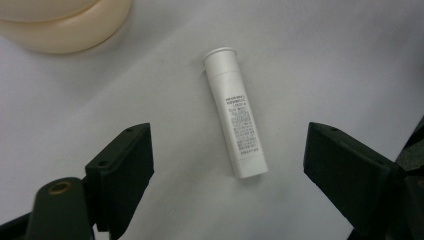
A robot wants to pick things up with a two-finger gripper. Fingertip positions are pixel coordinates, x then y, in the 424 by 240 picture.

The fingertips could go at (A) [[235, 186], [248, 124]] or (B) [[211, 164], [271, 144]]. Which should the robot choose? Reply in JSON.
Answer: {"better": "B", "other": "finger_hits_object"}

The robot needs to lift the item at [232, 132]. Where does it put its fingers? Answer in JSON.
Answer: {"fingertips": [[203, 121], [258, 110]]}

